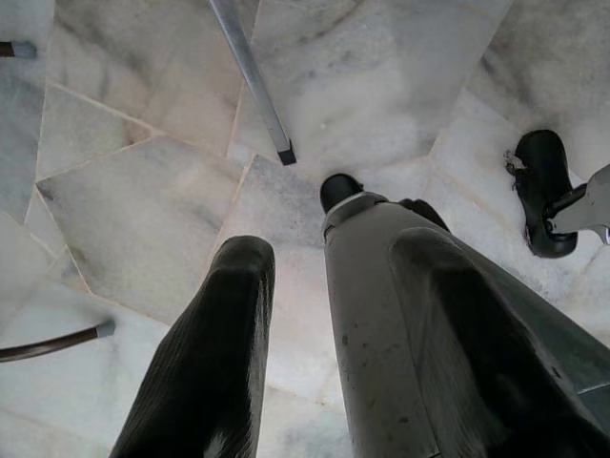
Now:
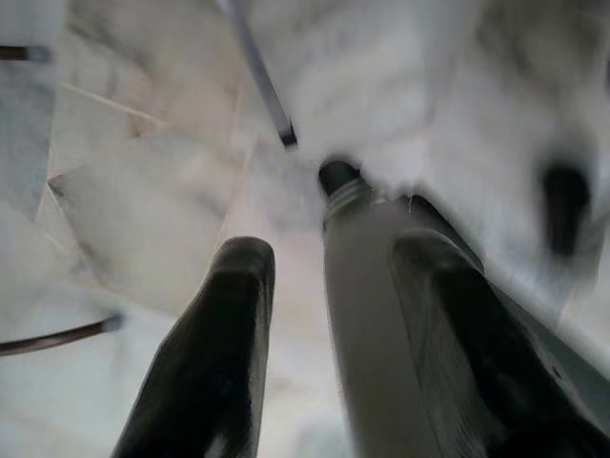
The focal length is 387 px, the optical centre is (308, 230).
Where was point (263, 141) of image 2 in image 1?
[261, 157]
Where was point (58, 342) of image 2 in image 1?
[50, 349]
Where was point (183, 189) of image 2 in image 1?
[178, 200]
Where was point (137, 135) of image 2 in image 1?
[131, 141]
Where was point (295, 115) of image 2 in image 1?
[295, 133]
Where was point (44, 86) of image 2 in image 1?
[31, 84]
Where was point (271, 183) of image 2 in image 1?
[267, 199]
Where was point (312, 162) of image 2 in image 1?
[310, 181]
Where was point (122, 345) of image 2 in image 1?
[114, 349]
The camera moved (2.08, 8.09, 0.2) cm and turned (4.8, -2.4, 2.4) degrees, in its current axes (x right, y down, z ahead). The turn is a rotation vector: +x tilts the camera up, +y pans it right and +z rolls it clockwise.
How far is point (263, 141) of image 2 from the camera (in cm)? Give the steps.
Match in image 1: (261, 157)
Lens distortion: small
With the camera's turn undone = (261, 157) rotated by (-4.8, 2.4, -2.4) degrees = (276, 192)
Disparity in y = 192 - 141 = 51 px
Pixels from centre = 192 - 230 = -38 px
Depth = (focal length * move down - pixels from centre * move ahead) / disparity = (387 * 8.09 - (-38) * 0.2) / 51 = (3130.83 - (-7.6)) / 51 = 3138.43 / 51 = 61.5 cm
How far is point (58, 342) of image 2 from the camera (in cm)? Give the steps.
Match in image 1: (50, 349)
Lens distortion: small
With the camera's turn undone = (50, 349) rotated by (-4.8, 2.4, -2.4) degrees = (71, 392)
Disparity in y = 392 - 342 = 50 px
Pixels from centre = 392 - 230 = 162 px
Depth = (focal length * move down - pixels from centre * move ahead) / disparity = (387 * 8.09 - 162 * 0.2) / 50 = (3130.83 - 32.4) / 50 = 3098.43 / 50 = 62.0 cm
